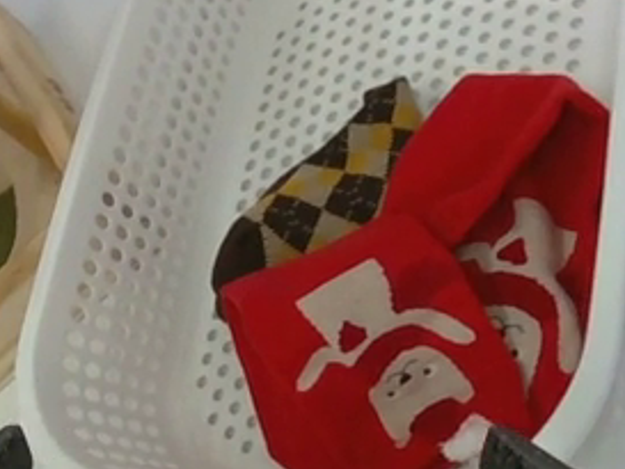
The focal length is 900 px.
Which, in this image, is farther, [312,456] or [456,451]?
[312,456]

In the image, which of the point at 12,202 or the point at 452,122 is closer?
the point at 452,122

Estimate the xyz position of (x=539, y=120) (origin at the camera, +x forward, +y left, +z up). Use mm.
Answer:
(331, -81, 40)

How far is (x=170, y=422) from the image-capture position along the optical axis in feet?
1.345

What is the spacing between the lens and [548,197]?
0.352m

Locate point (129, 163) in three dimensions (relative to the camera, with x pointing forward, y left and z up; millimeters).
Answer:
(426, 87, 33)

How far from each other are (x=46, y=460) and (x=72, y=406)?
3.6 centimetres

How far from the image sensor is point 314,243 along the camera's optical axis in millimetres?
399

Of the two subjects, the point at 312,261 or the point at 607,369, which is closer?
the point at 607,369

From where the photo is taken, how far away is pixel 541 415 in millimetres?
332

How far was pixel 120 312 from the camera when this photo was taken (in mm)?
408

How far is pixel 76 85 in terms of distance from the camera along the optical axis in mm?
578

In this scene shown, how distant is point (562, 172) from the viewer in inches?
13.47

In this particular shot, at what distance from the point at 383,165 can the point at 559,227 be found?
3.36 inches

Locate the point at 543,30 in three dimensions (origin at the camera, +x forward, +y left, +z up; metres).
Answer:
(0.431, -0.107, 0.093)

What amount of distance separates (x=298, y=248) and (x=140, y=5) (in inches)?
5.86

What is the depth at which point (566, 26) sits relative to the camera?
0.427 meters

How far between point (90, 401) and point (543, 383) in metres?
0.187

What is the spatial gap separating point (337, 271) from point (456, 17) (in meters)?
0.178

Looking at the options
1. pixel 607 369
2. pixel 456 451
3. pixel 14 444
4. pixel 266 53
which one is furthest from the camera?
pixel 266 53

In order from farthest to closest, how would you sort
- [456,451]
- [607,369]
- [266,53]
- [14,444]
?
[266,53], [456,451], [607,369], [14,444]

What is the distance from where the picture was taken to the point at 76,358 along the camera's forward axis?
0.380m

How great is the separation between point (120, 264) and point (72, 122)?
4.71 inches
